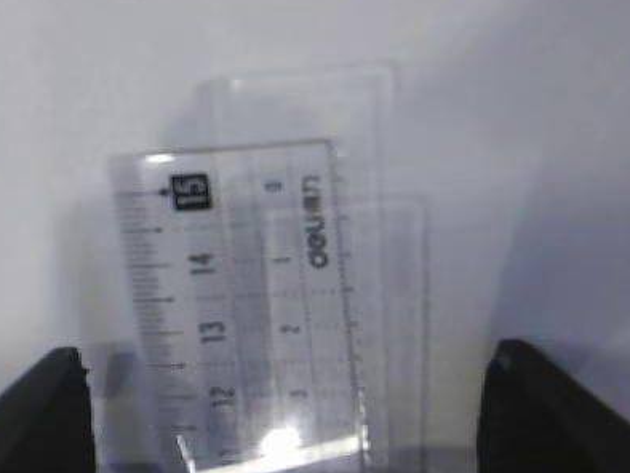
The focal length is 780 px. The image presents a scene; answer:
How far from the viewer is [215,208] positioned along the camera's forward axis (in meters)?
0.10

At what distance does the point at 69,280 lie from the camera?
0.406 ft

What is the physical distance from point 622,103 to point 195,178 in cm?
6.1

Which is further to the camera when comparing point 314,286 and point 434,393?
point 434,393

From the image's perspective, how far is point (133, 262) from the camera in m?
0.10

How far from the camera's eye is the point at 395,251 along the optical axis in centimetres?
11.9

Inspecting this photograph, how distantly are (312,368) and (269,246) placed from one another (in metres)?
0.02

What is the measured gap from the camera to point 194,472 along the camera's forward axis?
11.5 cm

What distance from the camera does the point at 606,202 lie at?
0.378 ft

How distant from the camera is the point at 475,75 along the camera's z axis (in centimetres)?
11.2

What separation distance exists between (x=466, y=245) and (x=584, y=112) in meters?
0.03

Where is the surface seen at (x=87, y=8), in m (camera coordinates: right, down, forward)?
(-0.034, -0.034, 0.114)

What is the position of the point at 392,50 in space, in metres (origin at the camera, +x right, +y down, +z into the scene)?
(0.011, -0.027, 0.112)

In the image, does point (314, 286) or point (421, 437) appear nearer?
point (314, 286)

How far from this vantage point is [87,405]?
11.6cm

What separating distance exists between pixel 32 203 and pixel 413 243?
59mm

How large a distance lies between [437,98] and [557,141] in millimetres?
18

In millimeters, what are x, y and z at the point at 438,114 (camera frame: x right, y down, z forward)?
(18, -18, 114)

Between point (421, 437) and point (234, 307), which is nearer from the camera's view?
point (234, 307)

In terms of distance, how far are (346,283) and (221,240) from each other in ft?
0.06

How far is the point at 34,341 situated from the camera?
0.416 ft
